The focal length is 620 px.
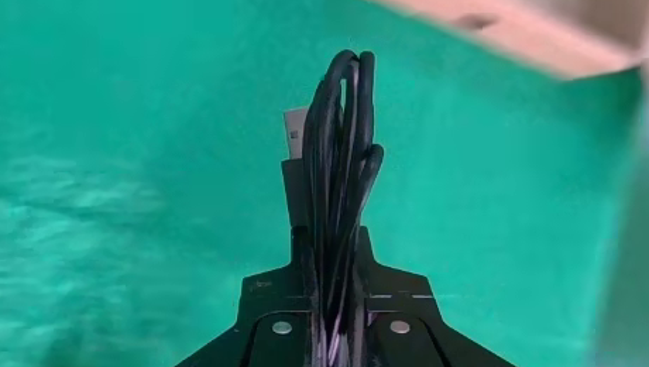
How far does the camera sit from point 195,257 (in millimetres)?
334

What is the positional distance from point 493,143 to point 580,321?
141mm

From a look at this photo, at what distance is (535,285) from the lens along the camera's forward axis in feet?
1.337

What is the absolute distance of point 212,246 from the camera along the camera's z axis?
0.338 m

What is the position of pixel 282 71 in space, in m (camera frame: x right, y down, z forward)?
(-0.024, -0.062, 0.351)

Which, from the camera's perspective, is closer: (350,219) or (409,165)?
(350,219)

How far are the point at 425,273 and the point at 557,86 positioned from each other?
15.0 cm

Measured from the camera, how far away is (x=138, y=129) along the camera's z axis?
0.325 m

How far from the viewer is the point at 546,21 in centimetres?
34.1

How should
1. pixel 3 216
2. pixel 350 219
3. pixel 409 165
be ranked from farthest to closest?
pixel 409 165, pixel 3 216, pixel 350 219

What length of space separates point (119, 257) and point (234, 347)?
0.761 ft

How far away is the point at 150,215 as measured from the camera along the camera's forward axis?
1.070 feet

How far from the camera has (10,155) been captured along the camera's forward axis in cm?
30.2

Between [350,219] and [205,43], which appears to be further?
[205,43]

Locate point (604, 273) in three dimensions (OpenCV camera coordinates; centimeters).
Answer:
(19.2, 6.2, 42.7)

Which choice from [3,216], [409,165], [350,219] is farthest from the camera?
[409,165]

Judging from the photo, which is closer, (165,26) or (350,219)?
(350,219)

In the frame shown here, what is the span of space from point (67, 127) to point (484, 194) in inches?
9.73

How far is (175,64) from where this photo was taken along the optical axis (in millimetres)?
332

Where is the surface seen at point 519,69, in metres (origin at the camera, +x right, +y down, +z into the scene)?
(0.122, -0.070, 0.400)

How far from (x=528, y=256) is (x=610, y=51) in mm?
132

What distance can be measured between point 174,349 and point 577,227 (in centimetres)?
27.5

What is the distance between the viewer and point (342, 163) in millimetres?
144
